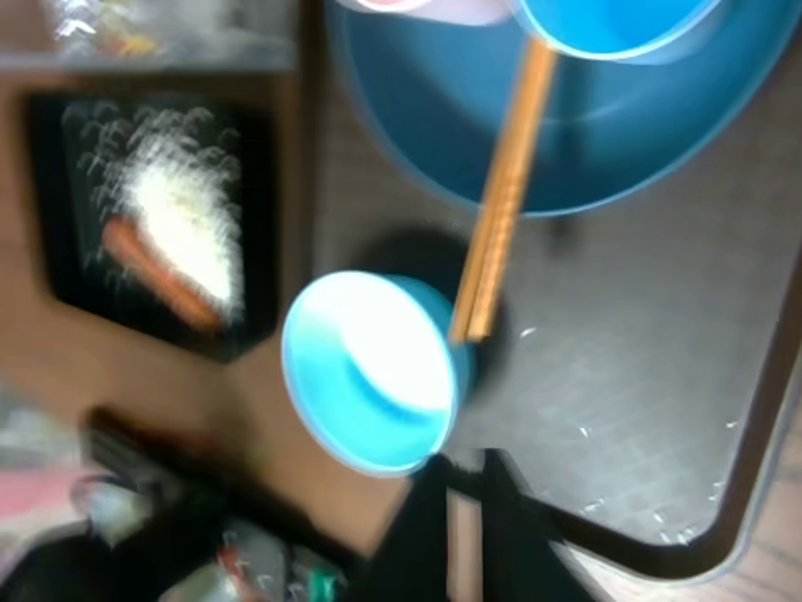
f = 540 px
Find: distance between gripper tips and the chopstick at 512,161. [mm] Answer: roughly 169 millimetres
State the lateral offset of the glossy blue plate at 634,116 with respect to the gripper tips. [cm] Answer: right 8.1 centimetres
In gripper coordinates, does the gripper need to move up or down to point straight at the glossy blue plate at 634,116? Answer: up
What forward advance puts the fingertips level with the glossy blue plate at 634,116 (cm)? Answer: roughly 18.7 centimetres
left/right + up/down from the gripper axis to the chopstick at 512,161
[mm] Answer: right 24 millimetres, then up 28 millimetres
